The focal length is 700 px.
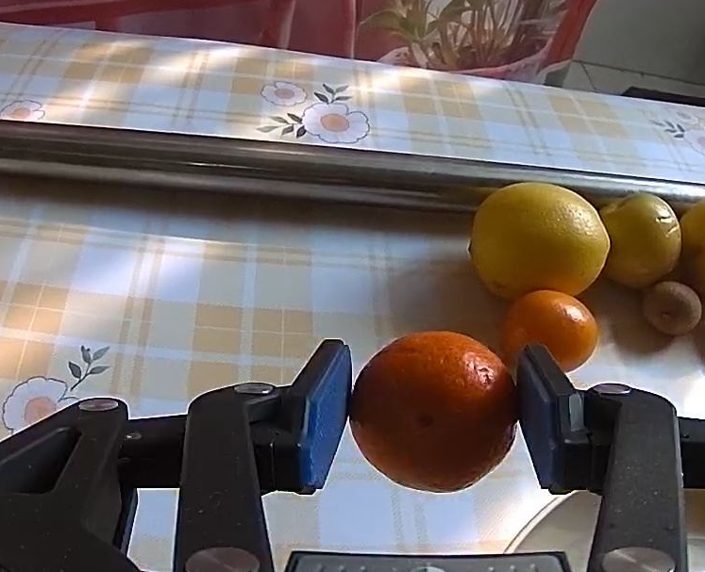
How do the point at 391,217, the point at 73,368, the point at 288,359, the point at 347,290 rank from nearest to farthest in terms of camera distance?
the point at 73,368 < the point at 288,359 < the point at 347,290 < the point at 391,217

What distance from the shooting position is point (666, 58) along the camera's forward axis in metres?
1.446

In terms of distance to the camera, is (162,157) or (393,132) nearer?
(162,157)

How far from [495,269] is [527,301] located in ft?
0.076

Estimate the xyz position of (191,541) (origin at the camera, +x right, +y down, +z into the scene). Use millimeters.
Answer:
(-17, 27, 71)

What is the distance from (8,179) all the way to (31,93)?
79 millimetres

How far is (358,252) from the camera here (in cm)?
32.9

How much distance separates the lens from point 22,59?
39.5 centimetres

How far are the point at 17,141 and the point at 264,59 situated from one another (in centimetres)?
18.2

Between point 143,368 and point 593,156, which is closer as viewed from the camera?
point 143,368

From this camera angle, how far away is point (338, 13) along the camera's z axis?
727mm

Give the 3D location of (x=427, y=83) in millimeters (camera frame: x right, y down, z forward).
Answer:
(48, -132, 445)

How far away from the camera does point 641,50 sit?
1.437 metres

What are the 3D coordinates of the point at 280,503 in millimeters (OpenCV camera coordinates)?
(-26, 77, 242)

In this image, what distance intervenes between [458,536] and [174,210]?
194 mm

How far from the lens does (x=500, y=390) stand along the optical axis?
0.137 m

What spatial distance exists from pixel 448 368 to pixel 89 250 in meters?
0.216

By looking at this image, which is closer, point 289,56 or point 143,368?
point 143,368

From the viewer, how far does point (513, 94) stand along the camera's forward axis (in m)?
0.456

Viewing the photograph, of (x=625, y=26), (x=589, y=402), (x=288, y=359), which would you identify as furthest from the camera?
(x=625, y=26)

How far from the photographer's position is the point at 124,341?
27.5cm

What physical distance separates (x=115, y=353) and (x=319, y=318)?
0.087 meters

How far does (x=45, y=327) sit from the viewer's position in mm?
272
